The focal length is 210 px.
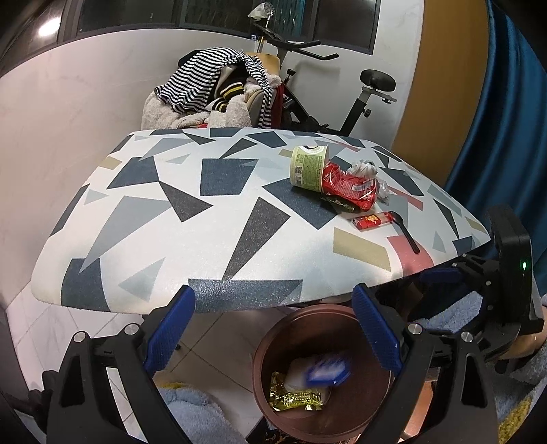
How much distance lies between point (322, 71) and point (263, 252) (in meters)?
1.481

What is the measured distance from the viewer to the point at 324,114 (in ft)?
4.315

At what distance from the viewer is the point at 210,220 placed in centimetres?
27.2

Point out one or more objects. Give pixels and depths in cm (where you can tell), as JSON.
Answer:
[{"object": "blue curtain", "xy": [506, 120]}, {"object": "exercise bike", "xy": [378, 81], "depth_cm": 77.8}, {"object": "bin", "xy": [274, 342], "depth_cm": 31.9}, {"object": "patterned table", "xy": [191, 212], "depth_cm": 28.0}, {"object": "green cup", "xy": [308, 167], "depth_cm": 30.9}]

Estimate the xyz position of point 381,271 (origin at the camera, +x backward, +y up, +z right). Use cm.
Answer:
(-24.3, -5.7, 14.3)

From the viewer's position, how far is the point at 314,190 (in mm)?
338

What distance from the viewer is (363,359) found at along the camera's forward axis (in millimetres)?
364

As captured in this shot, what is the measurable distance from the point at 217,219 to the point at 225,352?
0.502 metres

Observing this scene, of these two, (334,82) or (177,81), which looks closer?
(177,81)

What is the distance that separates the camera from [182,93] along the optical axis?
2.454 ft

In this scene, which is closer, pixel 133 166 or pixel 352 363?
pixel 133 166

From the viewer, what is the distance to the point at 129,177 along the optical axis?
0.331 metres

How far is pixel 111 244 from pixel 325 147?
13.36 inches

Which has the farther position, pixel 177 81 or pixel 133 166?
pixel 177 81

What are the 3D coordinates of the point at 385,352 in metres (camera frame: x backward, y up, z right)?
(-0.067, -0.053, 0.047)

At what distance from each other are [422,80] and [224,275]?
924mm

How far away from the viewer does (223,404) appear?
1.427 feet

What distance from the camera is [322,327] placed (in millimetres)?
394
